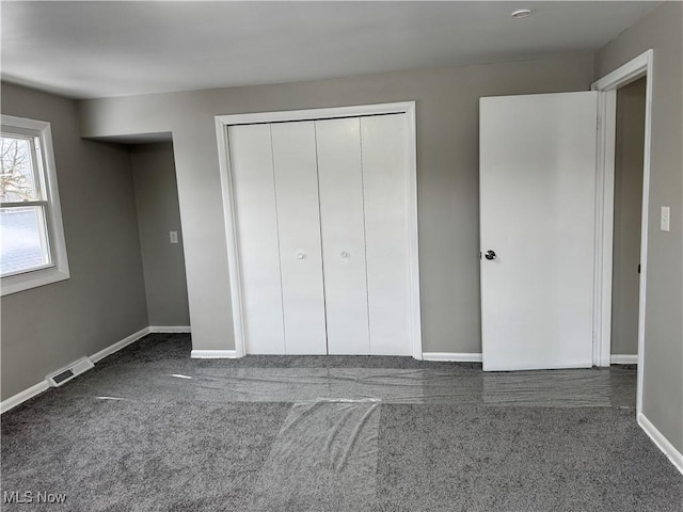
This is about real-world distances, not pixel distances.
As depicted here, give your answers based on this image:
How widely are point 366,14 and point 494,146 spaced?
1346 millimetres

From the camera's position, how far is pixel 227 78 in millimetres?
3209

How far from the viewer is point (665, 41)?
213 centimetres

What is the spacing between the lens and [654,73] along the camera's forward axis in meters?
2.21

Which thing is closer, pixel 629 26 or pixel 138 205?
pixel 629 26

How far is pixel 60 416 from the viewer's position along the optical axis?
286 centimetres

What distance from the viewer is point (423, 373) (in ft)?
10.7

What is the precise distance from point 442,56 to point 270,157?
58.3 inches

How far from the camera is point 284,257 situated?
12.1ft

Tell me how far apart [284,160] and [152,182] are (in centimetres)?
163

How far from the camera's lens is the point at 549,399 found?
2766mm

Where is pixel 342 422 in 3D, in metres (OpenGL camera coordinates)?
(0.00, -0.98, -2.61)

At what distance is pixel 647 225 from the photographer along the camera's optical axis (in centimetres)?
229

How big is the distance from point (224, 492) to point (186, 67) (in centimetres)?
249

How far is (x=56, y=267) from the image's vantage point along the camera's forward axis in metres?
3.48

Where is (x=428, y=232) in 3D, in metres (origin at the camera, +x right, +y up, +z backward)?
(0.66, 0.18, -3.39)

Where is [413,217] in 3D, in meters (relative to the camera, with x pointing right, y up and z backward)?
(0.54, 0.29, -3.38)

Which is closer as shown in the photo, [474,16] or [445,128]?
[474,16]

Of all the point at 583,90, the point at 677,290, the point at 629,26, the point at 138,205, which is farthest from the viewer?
the point at 138,205

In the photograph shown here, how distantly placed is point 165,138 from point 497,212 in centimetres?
286

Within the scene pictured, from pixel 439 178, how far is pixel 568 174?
0.86 metres

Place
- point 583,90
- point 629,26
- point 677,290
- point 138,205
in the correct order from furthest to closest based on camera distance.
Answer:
point 138,205
point 583,90
point 629,26
point 677,290

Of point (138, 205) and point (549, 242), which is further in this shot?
point (138, 205)
